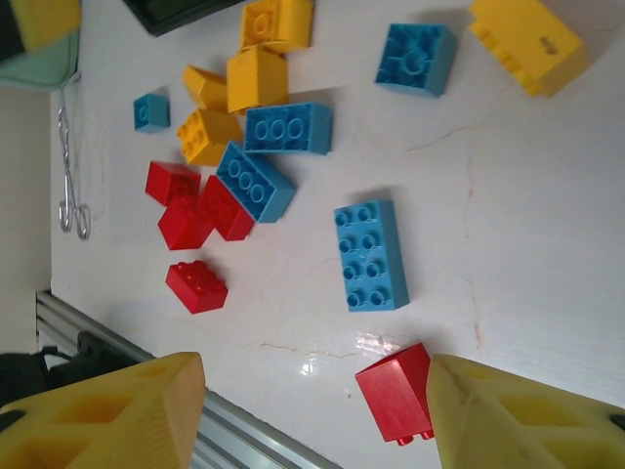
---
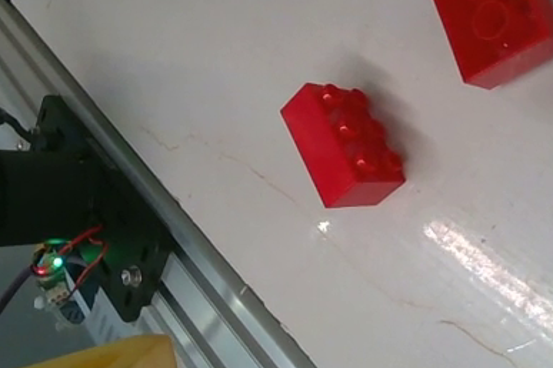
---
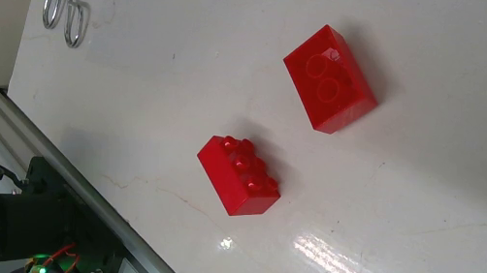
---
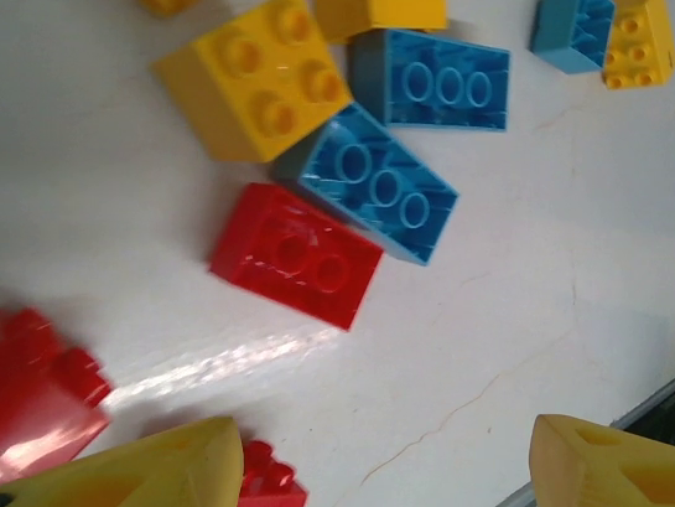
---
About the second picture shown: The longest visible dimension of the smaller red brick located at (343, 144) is 5.4cm.
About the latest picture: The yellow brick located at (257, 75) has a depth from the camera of 11.6cm.
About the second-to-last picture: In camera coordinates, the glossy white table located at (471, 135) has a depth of 17.9cm.
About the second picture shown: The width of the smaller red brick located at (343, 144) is 3.6cm.
